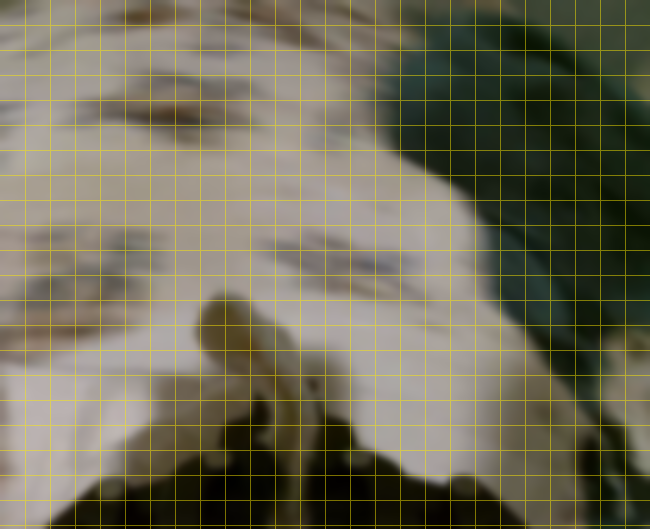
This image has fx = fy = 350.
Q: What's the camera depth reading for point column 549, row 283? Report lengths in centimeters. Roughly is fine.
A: About 50 centimeters
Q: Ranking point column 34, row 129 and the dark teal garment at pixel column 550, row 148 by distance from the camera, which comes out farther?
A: The dark teal garment at pixel column 550, row 148
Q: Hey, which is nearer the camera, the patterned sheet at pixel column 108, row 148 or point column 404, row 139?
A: The patterned sheet at pixel column 108, row 148
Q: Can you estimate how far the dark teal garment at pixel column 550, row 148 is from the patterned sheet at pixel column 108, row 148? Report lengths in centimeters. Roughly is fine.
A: About 74 centimeters
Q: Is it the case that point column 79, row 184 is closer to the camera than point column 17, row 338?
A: No
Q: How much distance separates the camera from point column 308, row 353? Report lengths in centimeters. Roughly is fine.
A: About 32 centimeters
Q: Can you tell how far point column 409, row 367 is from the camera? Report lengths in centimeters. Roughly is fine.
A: About 36 centimeters
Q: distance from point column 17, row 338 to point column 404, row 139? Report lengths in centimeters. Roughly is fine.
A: About 59 centimeters
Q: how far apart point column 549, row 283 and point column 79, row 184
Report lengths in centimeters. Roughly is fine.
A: About 68 centimeters
